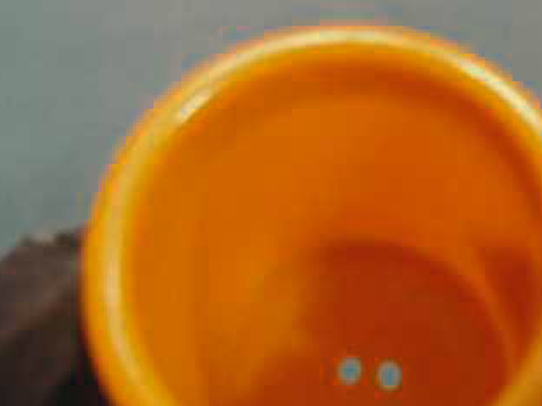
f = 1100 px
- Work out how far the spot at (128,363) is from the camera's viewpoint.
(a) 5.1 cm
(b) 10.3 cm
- b
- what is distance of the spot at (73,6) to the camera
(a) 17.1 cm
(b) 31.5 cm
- a
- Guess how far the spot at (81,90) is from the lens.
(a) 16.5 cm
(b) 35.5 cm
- a
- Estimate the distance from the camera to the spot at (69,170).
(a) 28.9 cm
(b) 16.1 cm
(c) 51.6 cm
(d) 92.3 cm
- b
